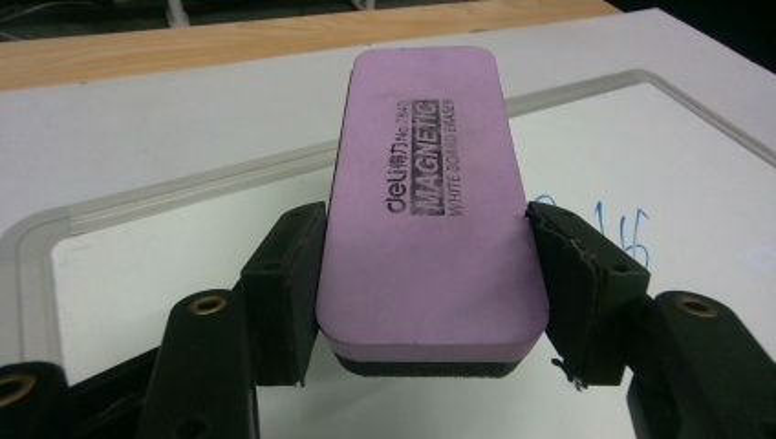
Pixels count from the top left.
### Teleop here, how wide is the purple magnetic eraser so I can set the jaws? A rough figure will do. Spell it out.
five centimetres

